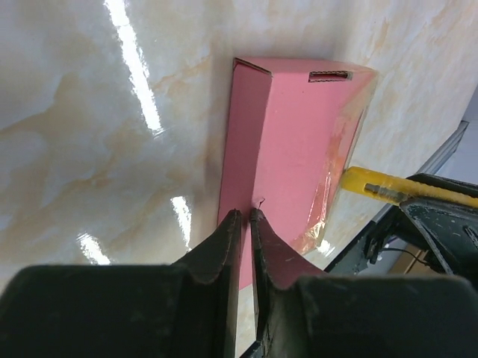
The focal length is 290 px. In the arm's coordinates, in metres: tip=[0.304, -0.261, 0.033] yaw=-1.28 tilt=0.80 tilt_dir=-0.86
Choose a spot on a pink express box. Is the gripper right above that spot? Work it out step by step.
Pink express box: pixel (297, 110)
Where the gripper would land: (222, 201)
Gap right in the image ≈ 0.026 m
Gap up in the image ≈ 0.052 m
Image right, in the arm's axes = (cos(yaw), sin(yaw)) = (cos(-1.28), sin(-1.28)) = (0.287, -0.958)
Image up, in the arm's axes = (-sin(yaw), cos(yaw)) = (0.958, 0.287)
Move = gap right · image right + gap up · image up = 0.026 · (0.287, -0.958) + 0.052 · (0.958, 0.287) = (0.057, -0.010) m
Goal = tip + move = (0.304, -0.261) + (0.057, -0.010) = (0.361, -0.271) m
Distance to move = √(0.057² + (-0.010)²) = 0.058 m
Lined up (within 0.02 m)? 0.058 ≥ 0.02, so no
